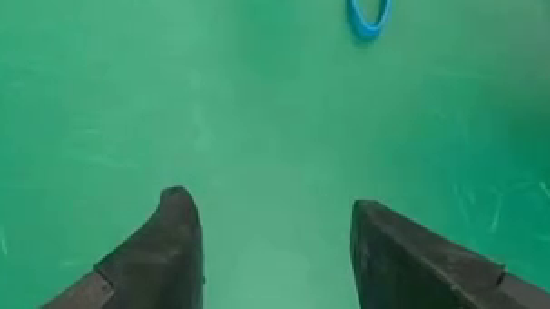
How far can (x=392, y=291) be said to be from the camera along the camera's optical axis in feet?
0.291

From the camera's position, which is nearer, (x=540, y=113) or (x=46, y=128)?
(x=46, y=128)

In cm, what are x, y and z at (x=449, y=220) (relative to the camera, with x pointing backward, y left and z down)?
(-24.1, -6.8, 2.6)

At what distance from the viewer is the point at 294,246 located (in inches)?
8.69

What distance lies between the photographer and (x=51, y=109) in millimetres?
224

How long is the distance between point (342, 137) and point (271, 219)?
49mm

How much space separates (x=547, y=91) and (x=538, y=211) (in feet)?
0.217

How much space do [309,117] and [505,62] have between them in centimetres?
10.8

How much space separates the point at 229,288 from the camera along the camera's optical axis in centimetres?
20.8

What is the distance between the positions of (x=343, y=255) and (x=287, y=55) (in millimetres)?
92

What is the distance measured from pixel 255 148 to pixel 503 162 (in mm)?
108

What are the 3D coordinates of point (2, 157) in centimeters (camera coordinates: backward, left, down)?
(-21.1, 10.1, 0.1)

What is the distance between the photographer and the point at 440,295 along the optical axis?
7.5cm

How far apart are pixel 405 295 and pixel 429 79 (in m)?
0.205

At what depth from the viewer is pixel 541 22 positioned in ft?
1.019

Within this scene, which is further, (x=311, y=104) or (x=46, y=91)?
(x=311, y=104)

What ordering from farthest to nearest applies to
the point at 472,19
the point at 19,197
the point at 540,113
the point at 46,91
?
the point at 472,19
the point at 540,113
the point at 46,91
the point at 19,197

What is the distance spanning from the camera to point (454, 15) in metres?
0.299

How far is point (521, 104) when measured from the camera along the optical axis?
28.0cm

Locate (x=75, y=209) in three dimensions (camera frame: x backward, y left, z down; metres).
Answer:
(-0.208, 0.072, 0.020)

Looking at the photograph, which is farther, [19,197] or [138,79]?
[138,79]

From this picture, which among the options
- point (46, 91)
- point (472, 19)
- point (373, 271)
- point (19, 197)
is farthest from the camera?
point (472, 19)

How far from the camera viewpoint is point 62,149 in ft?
0.713
